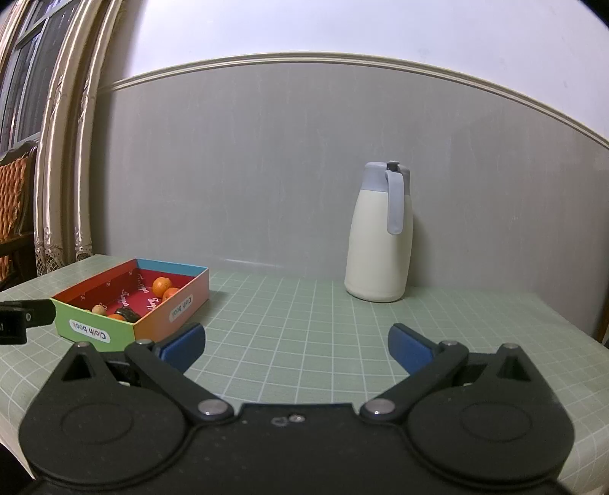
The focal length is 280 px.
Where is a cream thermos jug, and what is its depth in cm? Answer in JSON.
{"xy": [381, 224], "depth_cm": 48.5}
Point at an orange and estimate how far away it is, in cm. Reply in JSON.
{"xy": [161, 284], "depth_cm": 44.1}
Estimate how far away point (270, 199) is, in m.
0.642
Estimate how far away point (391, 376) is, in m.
0.299
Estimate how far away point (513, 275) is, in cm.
59.5
